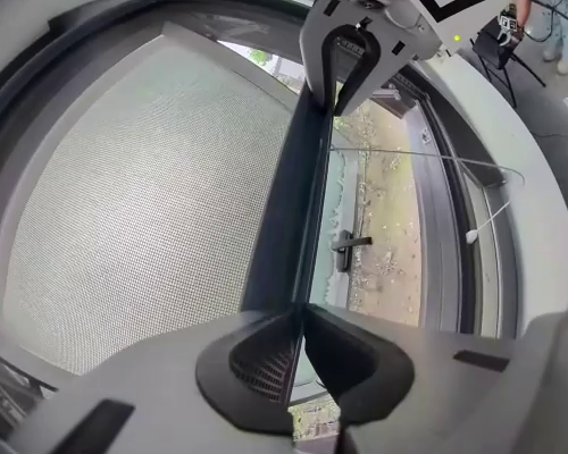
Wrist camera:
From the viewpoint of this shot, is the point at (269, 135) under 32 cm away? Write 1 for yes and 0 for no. 0
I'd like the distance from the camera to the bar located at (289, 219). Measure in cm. 11.9 cm
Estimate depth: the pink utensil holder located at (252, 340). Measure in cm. pink utensil holder not visible
